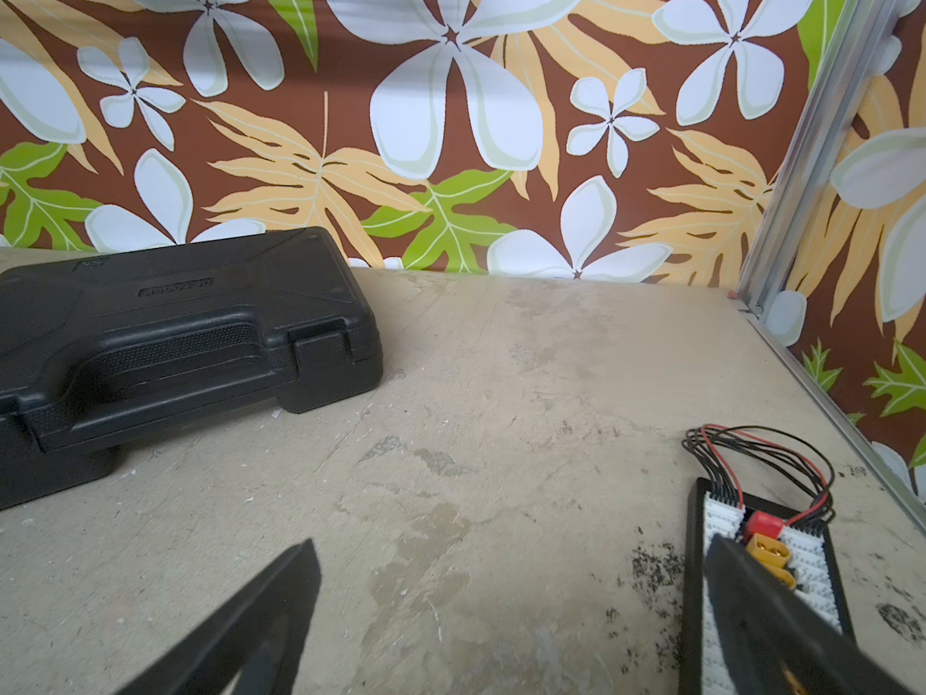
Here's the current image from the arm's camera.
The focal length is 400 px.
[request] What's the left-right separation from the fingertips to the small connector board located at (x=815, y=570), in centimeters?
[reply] 14.8 cm right
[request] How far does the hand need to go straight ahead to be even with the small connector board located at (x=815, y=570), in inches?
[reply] 2.6 in
